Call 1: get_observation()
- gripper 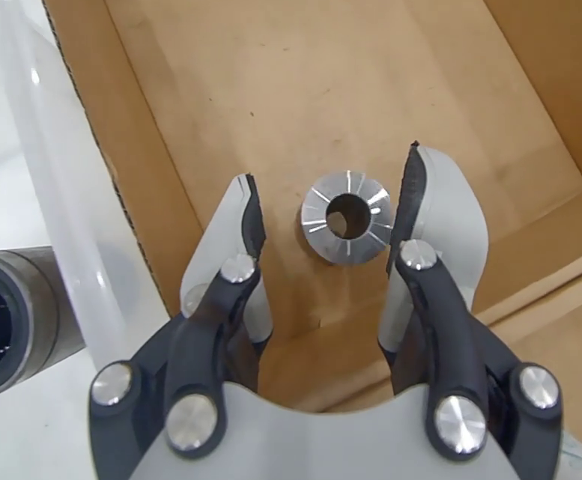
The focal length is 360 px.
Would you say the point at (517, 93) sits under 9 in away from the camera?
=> yes
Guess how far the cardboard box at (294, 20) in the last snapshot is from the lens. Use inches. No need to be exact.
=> 7 in or so.
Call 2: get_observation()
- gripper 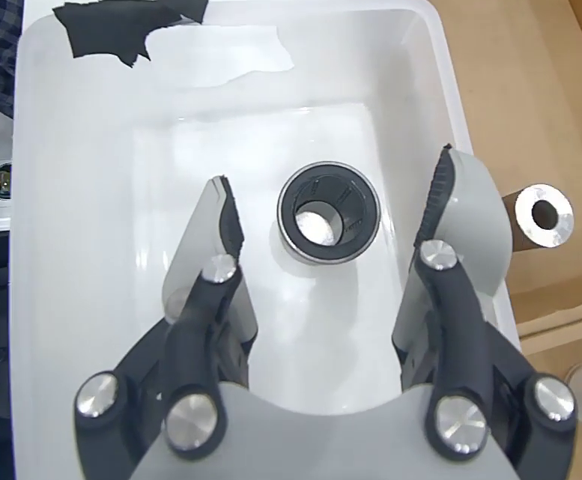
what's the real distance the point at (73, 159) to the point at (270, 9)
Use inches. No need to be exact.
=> It comes to 5 in.
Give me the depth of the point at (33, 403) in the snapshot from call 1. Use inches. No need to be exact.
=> 9 in, roughly.
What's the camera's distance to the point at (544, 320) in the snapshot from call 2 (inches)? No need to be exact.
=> It's 7 in away.
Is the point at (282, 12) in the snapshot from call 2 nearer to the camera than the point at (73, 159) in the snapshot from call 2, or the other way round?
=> The point at (282, 12) in the snapshot from call 2 is the nearer one.
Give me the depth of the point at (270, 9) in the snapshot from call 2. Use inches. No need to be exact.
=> It's roughly 6 in from the lens.
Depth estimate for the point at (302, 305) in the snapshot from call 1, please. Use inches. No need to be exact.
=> Depth: 8 in.
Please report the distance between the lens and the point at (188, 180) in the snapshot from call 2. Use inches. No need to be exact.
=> Depth: 10 in.
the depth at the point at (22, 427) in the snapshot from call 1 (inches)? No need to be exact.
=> 9 in, roughly.
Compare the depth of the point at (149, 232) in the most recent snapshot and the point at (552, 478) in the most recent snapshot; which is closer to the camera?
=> the point at (552, 478) in the most recent snapshot
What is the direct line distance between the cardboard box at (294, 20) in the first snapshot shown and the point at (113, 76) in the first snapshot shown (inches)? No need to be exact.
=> approx 4 in
